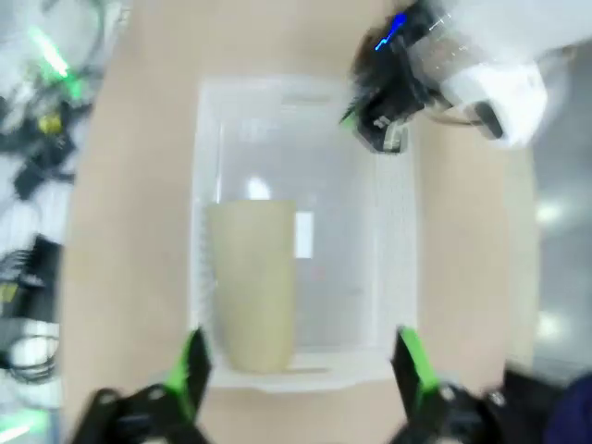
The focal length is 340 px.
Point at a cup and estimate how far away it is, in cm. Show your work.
Pixel: (252, 277)
Edge pixels: (214, 287), (294, 286)
Apparent size = √((294 − 214)² + (287 − 286)²) = 80 px
Real size ≈ 7.1 cm
Depth = focal length × real size / apparent size = 340 × 7.1 / 80 = 30.2 cm
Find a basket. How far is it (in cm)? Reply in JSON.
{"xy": [398, 240], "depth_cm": 39.4}
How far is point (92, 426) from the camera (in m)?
0.067
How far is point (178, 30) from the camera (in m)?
0.388
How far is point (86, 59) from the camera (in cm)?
49.4
